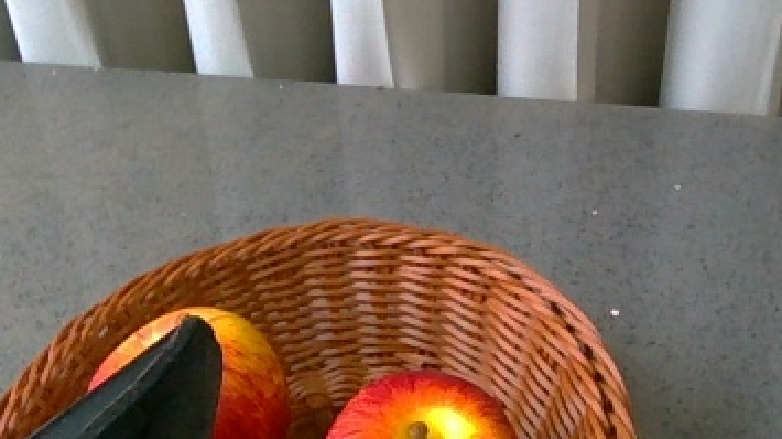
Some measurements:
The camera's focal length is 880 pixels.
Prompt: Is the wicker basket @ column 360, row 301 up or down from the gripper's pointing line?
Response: down

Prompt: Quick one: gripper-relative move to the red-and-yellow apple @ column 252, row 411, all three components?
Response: left 9.5 cm; down 17.1 cm; forward 15.7 cm

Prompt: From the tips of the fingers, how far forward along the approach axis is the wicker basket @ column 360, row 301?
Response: roughly 25.2 cm

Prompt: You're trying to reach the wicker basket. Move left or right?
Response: left

